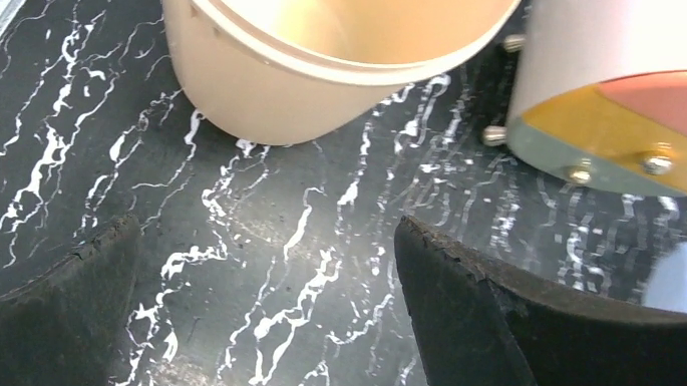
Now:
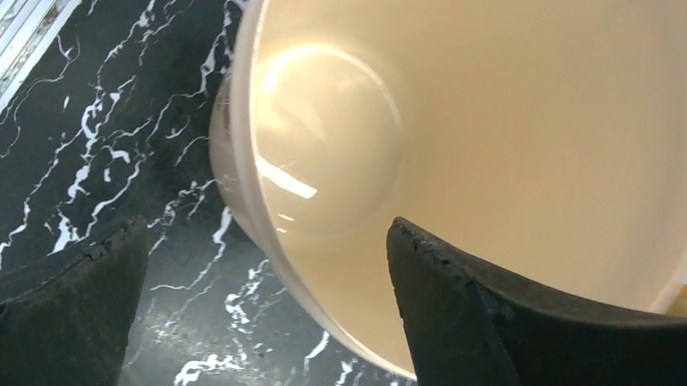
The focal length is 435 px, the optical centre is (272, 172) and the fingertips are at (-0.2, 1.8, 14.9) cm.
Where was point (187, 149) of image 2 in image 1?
[154, 66]
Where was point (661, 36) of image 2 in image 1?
out of view
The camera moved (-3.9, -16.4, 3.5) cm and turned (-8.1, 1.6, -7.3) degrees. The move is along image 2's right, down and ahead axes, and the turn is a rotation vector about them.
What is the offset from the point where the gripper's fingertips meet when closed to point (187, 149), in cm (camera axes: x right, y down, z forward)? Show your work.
Match in image 1: (154, 66)
Lens distortion: small
Corrected for the turn = (154, 66) rotated by (8.1, -1.6, 7.3) degrees = (154, -19)
Disparity in y = -19 - 149 = -168 px
Pixels from centre = -19 - 172 = -191 px
Depth = (focal length * move down - pixels from centre * move ahead) / disparity = (435 * (-16.4) - (-191) * 3.5) / (-168) = (-7134 - (-668.5)) / (-168) = -6465.5 / (-168) = 38.5 cm
Right of the camera = (x - centre x) * depth / focal length = (187 - 272) * 38.5 / 435 = -7.5 cm
Down from the camera = (y - centre y) * depth / focal length = (149 - 172) * 38.5 / 435 = -2.0 cm
Offset = (right, down, depth) - fingertips = (-7.5, -2.0, 38.5) - (-0.2, 1.8, 14.9) = (-7.3, -3.8, 23.6) cm
Would closing now pinch that exact spot? no
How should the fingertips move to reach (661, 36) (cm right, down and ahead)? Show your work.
Match in image 1: out of view, so can't triangulate
Depth by eye ~ 20.7 cm
Right of the camera ~ 18.8 cm
Down from the camera ~ -6.6 cm
Offset = (right, down, depth) - fingertips = (18.8, -6.6, 20.7) - (-0.2, 1.8, 14.9) = (19.0, -8.4, 5.8) cm
Would closing now pinch that exact spot? no
